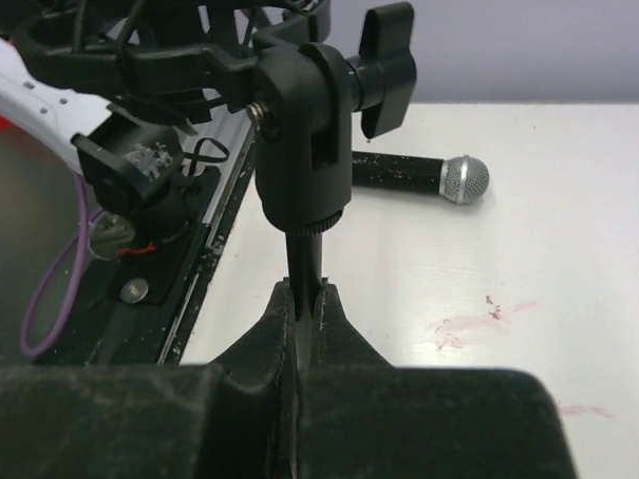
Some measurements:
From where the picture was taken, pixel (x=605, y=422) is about 30.8 centimetres away.
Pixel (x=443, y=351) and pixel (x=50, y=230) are 48.1 centimetres apart.
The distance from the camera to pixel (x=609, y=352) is 33.7 centimetres.
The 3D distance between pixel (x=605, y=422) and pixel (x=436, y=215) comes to 23.5 centimetres.
